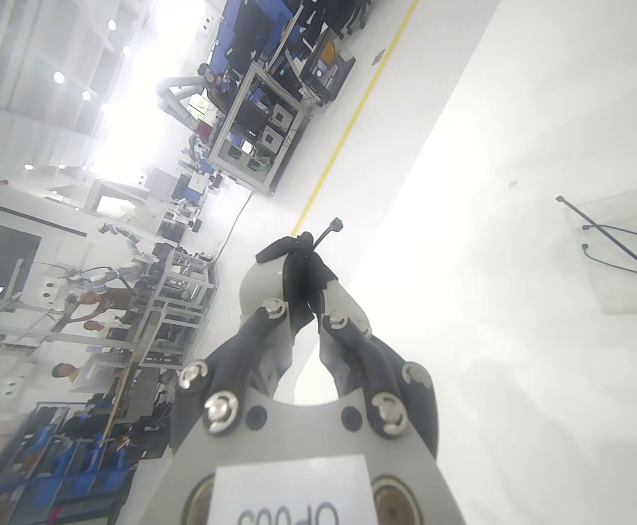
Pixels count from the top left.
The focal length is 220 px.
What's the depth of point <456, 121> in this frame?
0.41 m

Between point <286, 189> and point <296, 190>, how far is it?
0.31 m

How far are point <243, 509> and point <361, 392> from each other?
0.04 m

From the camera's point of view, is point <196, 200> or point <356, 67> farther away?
Point <196, 200>

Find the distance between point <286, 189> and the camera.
2.89 m

